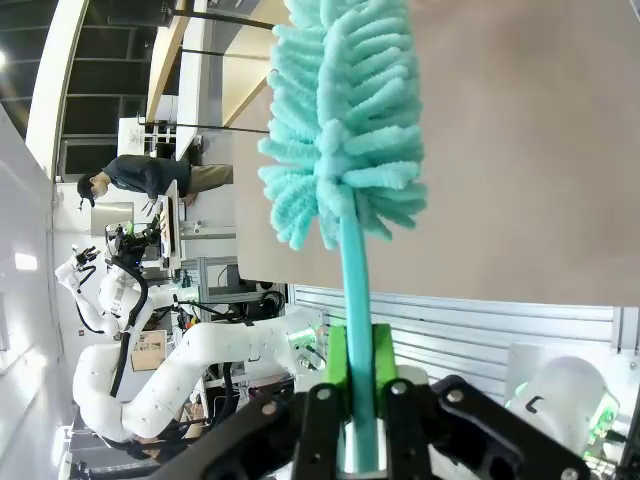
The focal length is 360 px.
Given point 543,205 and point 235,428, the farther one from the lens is point 543,205.
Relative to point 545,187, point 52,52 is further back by 417.4 centimeters.
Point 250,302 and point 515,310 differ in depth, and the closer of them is point 515,310.
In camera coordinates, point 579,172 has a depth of 30.5 centimeters.
